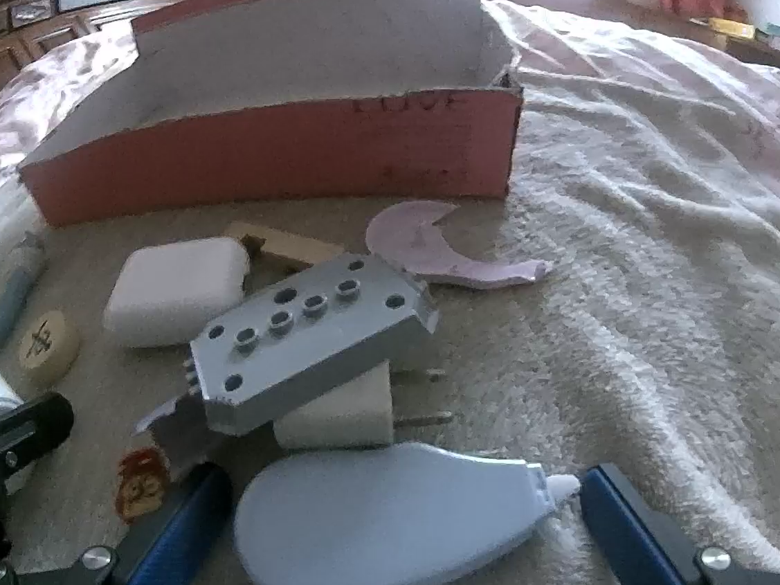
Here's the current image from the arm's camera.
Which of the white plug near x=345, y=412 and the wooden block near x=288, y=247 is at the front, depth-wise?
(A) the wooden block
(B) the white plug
(B) the white plug

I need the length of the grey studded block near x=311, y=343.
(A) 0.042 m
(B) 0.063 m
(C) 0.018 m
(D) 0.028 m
(B) 0.063 m

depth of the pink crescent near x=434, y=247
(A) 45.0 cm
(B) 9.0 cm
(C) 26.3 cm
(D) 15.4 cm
(D) 15.4 cm

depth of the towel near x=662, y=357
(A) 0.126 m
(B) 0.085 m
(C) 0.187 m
(A) 0.126 m

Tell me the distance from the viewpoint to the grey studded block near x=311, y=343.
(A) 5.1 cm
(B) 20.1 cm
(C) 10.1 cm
(C) 10.1 cm

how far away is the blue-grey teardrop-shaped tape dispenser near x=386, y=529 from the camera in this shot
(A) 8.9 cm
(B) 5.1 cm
(A) 8.9 cm

